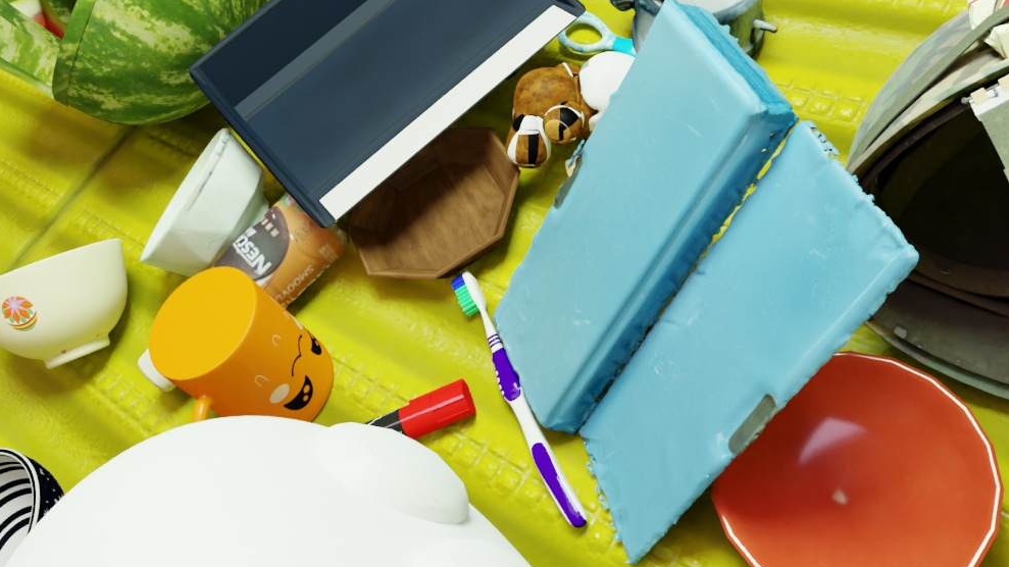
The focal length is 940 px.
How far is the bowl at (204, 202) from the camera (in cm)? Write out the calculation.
Opposite edges: (238, 140), (148, 264)
Physical size ≈ 11.6 cm
Size in pixels = √((238 − 148)² + (264 − 140)²) = 153 px
Depth = focal length × physical size ÷ size in pixels = 940 × 11.6 ÷ 153 = 71.3 cm
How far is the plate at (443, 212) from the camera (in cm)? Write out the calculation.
Opposite edges: (366, 270), (507, 158)
Physical size ≈ 12.6 cm
Size in pixels = √((507 − 366)² + (270 − 158)²) = 180 px
Depth = focal length × physical size ÷ size in pixels = 940 × 12.6 ÷ 180 = 65.8 cm
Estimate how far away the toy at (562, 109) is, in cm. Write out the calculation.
Opposite edges: (601, 52), (530, 168)
Physical size ≈ 9.0 cm
Size in pixels = √((601 − 530)² + (168 − 52)²) = 136 px
Depth = focal length × physical size ÷ size in pixels = 940 × 9.0 ÷ 136 = 62.2 cm
